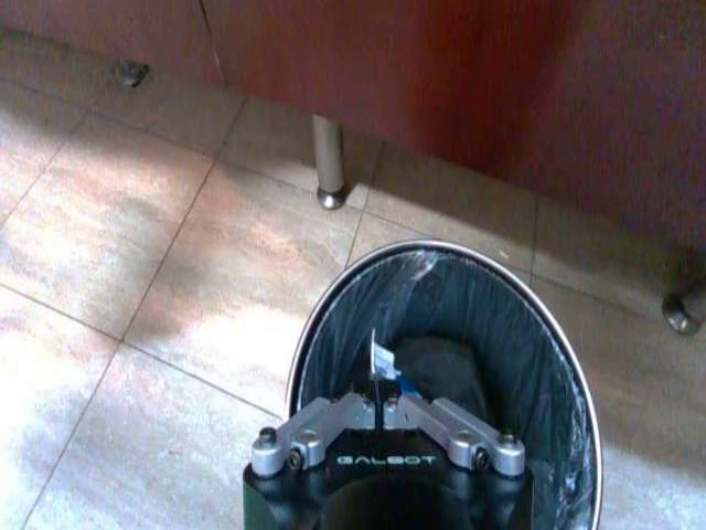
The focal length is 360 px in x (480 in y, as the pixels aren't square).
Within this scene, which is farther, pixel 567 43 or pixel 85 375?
pixel 85 375

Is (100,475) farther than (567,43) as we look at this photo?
Yes

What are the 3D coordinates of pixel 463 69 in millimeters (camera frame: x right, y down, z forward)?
(111, -158, 374)

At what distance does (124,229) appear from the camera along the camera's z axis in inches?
25.89

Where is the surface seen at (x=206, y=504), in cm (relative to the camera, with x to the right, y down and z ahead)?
(-20.6, 23.9, 49.1)

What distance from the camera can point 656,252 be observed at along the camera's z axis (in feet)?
2.128

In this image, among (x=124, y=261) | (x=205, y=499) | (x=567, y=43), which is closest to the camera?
(x=567, y=43)

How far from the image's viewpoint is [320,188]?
0.670 metres

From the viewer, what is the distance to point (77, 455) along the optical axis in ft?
1.681

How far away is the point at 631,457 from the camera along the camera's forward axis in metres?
0.518

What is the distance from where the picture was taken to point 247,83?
49.4 centimetres

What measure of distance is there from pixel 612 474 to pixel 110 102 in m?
1.064

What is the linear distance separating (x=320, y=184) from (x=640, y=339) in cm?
57.2

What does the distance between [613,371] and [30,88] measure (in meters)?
1.230

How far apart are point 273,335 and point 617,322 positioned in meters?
0.570

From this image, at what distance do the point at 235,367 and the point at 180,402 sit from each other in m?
0.087

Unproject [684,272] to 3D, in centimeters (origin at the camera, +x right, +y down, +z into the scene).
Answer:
(57.7, 0.1, 63.3)

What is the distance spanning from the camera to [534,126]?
391 millimetres

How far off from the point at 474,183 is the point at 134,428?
659mm

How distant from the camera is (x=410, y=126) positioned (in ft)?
1.469

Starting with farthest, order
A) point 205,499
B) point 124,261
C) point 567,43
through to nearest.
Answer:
point 124,261 → point 205,499 → point 567,43

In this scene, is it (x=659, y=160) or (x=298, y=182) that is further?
(x=298, y=182)

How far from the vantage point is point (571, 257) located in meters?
0.643
